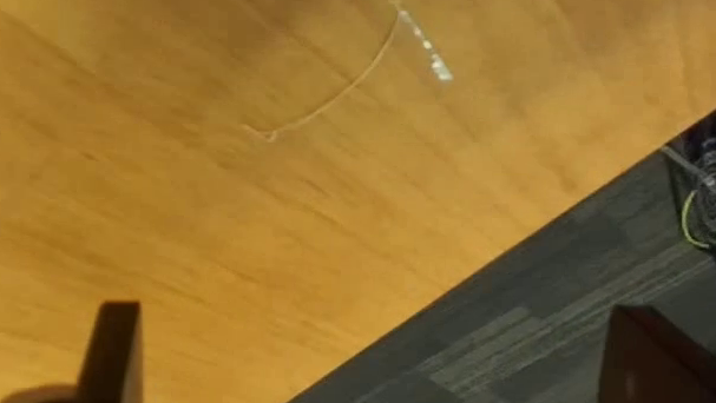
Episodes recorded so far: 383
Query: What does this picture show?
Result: It shows a slanted view of a light brown wooden surface with a thin strand on it, next to a dark grey floor, with gripper fingers at the bottom.
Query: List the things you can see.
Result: A wooden surface, a thin curved strand, a dark grey floor, some cables and dark gripper fingers.
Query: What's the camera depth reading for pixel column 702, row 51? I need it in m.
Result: 0.261 meters
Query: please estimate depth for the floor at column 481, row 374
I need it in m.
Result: 1.894 meters
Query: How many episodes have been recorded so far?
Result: 383 episodes
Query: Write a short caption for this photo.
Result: Wooden surface above a dark floor
